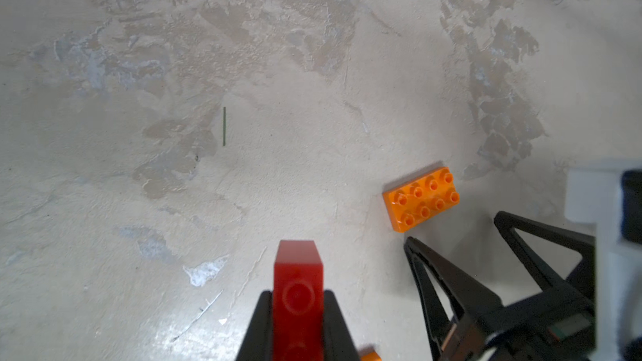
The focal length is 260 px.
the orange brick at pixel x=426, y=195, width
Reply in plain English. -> Width-wise, the orange brick at pixel x=426, y=195 comes in at 3.3 cm.
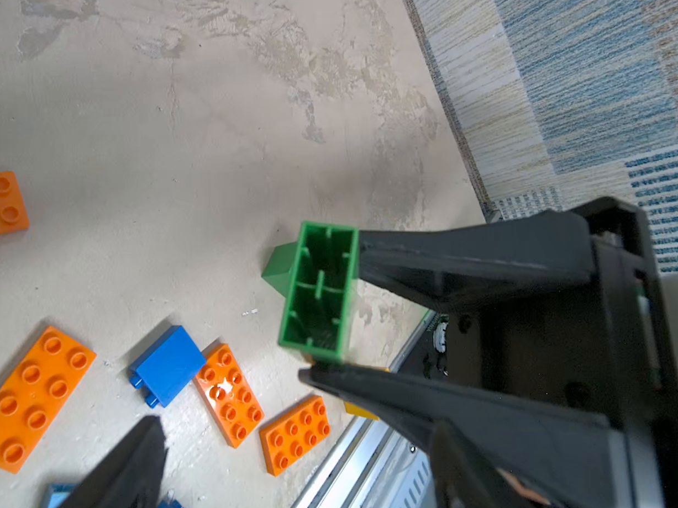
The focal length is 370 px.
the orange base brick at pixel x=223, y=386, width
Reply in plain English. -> Width-wise, the orange base brick at pixel x=223, y=386 comes in at 3.1 cm.
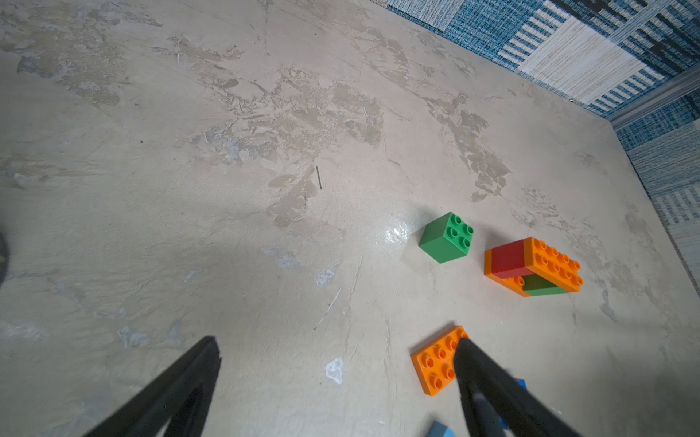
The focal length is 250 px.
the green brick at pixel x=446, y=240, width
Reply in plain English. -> Width-wise, the green brick at pixel x=446, y=240 comes in at 4.9 cm.
